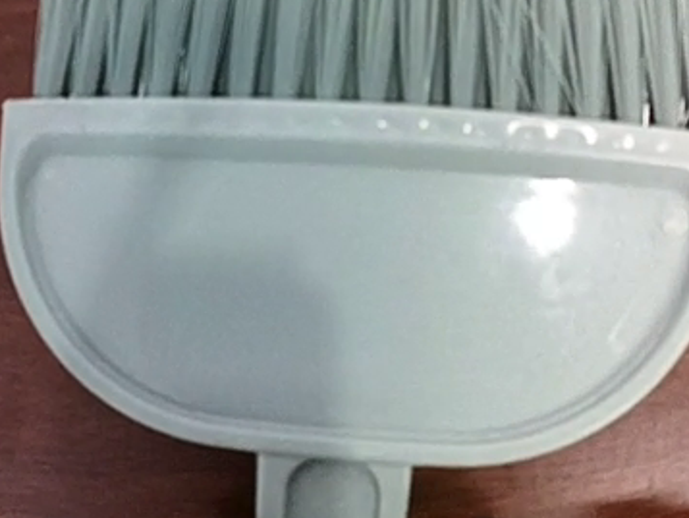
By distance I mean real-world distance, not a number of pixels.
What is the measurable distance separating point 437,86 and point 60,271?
0.215ft

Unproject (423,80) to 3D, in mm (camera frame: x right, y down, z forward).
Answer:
(12, -26, 94)

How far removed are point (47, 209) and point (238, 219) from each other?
3.3 cm

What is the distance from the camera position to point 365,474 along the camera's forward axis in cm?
9.0

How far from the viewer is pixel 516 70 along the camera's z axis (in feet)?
0.307

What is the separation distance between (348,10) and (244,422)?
64 millimetres

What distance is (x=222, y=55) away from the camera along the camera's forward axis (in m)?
0.098

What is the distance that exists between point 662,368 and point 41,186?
0.333 feet

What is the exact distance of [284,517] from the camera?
9.1cm

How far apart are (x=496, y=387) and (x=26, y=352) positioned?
0.080 meters

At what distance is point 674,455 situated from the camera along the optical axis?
0.097m

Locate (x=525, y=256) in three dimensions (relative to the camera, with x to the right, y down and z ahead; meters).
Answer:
(0.026, 0.000, 0.091)

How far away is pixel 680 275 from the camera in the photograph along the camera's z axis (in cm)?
9.1

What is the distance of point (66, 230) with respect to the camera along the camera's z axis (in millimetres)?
96

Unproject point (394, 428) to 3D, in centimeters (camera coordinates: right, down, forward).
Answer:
(0.7, 2.4, 9.0)

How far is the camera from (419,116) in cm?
9.0

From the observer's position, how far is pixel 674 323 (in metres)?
0.091
